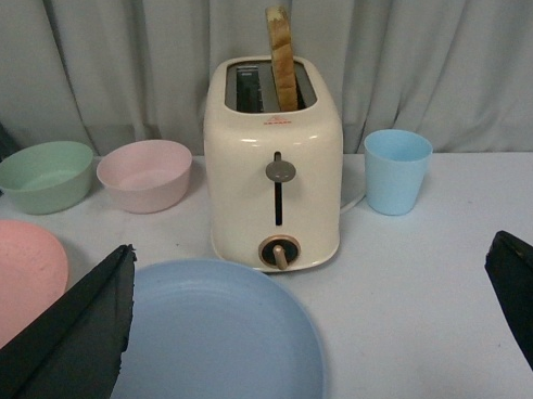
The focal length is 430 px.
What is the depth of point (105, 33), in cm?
50.9
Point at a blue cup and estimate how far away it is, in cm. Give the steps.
Pixel: (396, 198)
Edge pixels: (398, 130), (398, 215)
Size in pixels = 215 - 130 = 85 px
Real size ~ 10.1 cm
Distance = focal length * real size / size in pixels = 430 * 10.1 / 85 = 51.1 cm
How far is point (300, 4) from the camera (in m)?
0.489
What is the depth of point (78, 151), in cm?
58.4
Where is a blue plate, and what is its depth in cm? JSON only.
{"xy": [220, 335], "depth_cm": 37.2}
